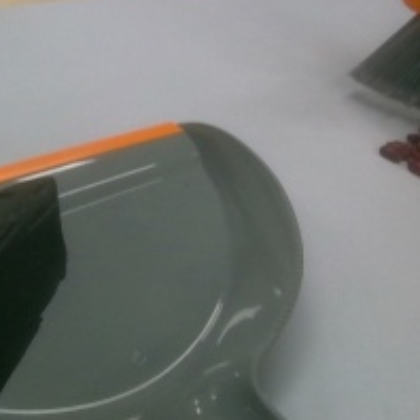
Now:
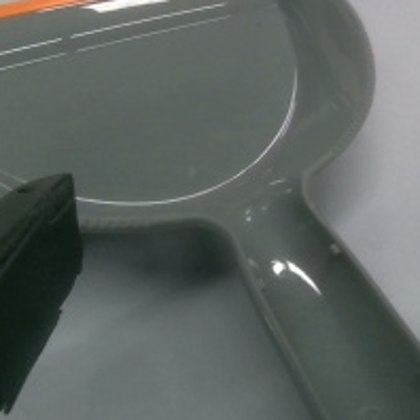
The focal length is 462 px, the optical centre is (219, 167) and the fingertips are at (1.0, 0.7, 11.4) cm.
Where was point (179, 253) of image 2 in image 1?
out of view
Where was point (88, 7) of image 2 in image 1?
[21, 180]
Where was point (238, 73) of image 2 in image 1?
[174, 237]
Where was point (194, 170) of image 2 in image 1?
[139, 354]
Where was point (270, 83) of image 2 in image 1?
[206, 247]
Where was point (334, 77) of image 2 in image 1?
[263, 235]
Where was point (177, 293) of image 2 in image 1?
out of view
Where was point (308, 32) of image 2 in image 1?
[233, 190]
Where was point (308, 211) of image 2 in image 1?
[257, 399]
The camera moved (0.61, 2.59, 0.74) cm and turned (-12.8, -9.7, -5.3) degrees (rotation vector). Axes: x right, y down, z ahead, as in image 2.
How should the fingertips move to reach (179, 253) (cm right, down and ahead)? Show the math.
In image 1: out of view, so can't triangulate
Estimated depth ≈ 15.1 cm
Right of the camera = (x − centre x) × depth / focal length = (179 − 219) × 15.1 / 462 = -1.3 cm
Down from the camera = (y − centre y) × depth / focal length = (253 − 167) × 15.1 / 462 = 2.8 cm
From the fingertips = (right, down, depth) − fingertips = (-1.3, 2.8, 15.1) − (1.0, 0.7, 11.4) = (-2.3, 2.1, 3.7) cm
Would the fingertips close on that exact spot? no
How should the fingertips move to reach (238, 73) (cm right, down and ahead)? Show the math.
In image 1: (174, 237)
Lens distortion: small
With the camera's turn undone = (174, 237) rotated by (12.8, 9.7, 5.3) degrees = (251, 132)
Disparity in y = 132 − 73 = 59 px
Pixels from centre = 132 − 167 = -35 px
Depth = (focal length × move down − pixels from centre × move ahead) / disparity = (462 × 2.59 − (-35) × 0.74) / 59 = (1196.58 − (-25.9)) / 59 = 1222.48 / 59 = 20.7 cm
Right of the camera = (x − centre x) × depth / focal length = (238 − 219) × 20.7 / 462 = 0.9 cm
Down from the camera = (y − centre y) × depth / focal length = (73 − 167) × 20.7 / 462 = -4.2 cm
From the fingertips = (right, down, depth) − fingertips = (0.9, -4.2, 20.7) − (1.0, 0.7, 11.4) = (-0.1, -4.9, 9.3) cm
Would the fingertips close on that exact spot? no
